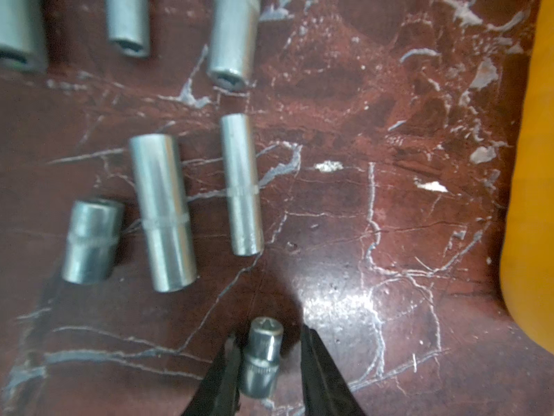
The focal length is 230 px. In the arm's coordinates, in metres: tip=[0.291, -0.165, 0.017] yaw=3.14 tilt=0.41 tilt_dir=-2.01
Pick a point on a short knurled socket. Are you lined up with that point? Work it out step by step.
Short knurled socket: at (261, 360)
Going straight down, the gripper lands at: (271, 338)
Gap right in the image ≈ -0.005 m
Gap up in the image ≈ -0.004 m
Image right, in the arm's axes = (cos(yaw), sin(yaw)) = (cos(3.14), sin(3.14)) = (-1.000, 0.002)
Image up, in the arm's axes = (-sin(yaw), cos(yaw)) = (-0.002, -1.000)
Move = gap right * image right + gap up * image up = -0.005 * (-1.000, 0.002) + (-0.004) * (-0.002, -1.000) = (0.005, 0.004) m
Goal = tip + move = (0.291, -0.165) + (0.005, 0.004) = (0.296, -0.161) m
Distance to move = sqrt(0.005^2 + 0.004^2) = 0.006 m
Lined up (within 0.02 m)? 0.006 < 0.02, so yes
